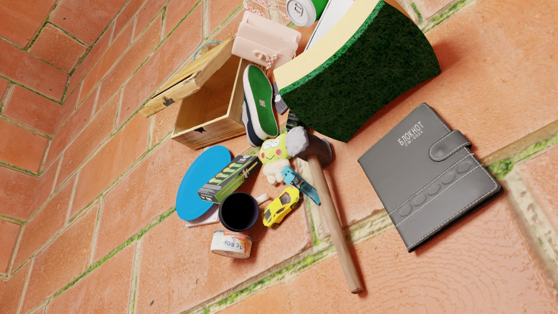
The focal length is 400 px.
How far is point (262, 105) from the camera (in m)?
0.977
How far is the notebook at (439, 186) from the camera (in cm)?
64.6
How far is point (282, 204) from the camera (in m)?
0.826
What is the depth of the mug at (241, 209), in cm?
88.8
